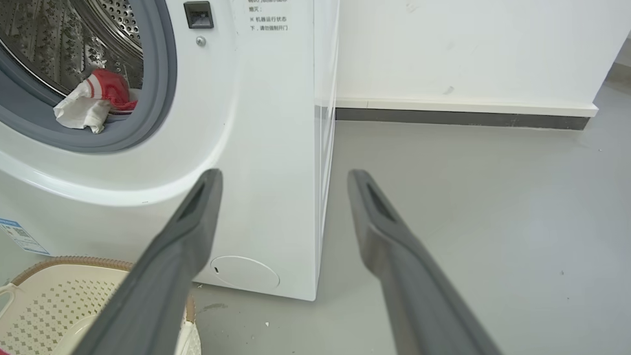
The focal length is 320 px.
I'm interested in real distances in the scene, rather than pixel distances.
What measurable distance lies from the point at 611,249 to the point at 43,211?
104.2 centimetres

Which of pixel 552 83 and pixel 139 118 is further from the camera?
pixel 552 83

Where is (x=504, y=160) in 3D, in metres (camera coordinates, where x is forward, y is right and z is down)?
(0.858, 0.479, -0.045)

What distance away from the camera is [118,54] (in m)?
0.682

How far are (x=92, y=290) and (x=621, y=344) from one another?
856 millimetres

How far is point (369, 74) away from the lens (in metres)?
0.891

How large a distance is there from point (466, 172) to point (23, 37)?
0.991 metres

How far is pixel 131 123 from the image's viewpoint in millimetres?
339

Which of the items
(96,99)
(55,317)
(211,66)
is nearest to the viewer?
(211,66)

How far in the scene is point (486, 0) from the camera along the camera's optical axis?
28.85 inches

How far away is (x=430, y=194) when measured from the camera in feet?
2.535

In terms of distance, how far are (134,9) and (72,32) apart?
526 mm

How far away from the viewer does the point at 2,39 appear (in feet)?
1.261

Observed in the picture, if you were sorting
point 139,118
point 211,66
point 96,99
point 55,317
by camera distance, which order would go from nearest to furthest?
point 211,66 < point 139,118 < point 96,99 < point 55,317

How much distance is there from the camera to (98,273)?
0.464 metres

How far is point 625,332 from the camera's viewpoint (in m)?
0.548

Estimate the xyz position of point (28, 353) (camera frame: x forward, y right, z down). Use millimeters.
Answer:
(446, -446, 279)

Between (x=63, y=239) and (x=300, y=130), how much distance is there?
52.0 centimetres

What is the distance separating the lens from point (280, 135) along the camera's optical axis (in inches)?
12.18

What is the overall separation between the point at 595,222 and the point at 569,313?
0.830 ft

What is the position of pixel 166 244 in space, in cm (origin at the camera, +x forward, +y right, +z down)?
(7.4, -3.6, 1.6)

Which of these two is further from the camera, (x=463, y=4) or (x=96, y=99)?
(x=463, y=4)

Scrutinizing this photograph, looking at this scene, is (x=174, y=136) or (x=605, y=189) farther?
(x=605, y=189)
